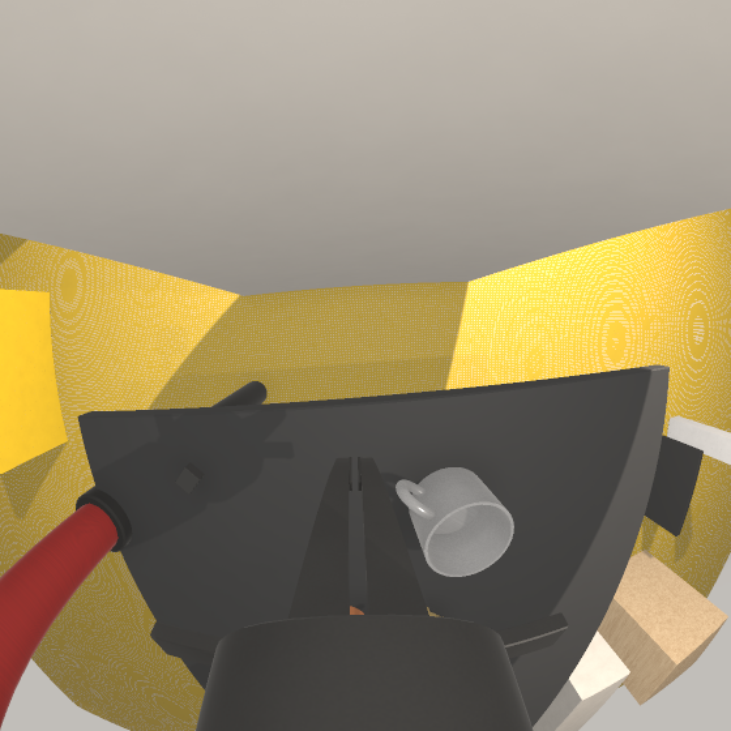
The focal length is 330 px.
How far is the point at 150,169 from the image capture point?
0.619ft

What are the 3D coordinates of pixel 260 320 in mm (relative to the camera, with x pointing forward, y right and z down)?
(1154, -380, -163)

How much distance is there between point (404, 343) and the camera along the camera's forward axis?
1199 millimetres

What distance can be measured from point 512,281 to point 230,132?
4.068 feet

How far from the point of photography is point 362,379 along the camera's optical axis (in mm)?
1204

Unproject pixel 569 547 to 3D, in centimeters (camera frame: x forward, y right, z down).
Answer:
(36.8, 29.7, 26.5)

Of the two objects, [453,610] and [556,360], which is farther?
[556,360]

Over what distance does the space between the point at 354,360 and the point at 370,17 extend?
1.12 meters

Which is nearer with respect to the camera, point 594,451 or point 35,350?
point 594,451

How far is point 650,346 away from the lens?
4.226ft

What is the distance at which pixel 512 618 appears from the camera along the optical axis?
14.94 inches

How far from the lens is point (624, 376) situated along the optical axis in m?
0.34

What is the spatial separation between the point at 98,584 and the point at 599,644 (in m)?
2.58

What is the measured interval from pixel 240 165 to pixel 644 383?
535mm

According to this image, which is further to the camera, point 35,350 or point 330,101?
point 35,350

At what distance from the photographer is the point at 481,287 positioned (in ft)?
3.92

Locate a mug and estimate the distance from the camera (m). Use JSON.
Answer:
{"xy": [462, 531], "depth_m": 0.335}

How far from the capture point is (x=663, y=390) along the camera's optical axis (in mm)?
350
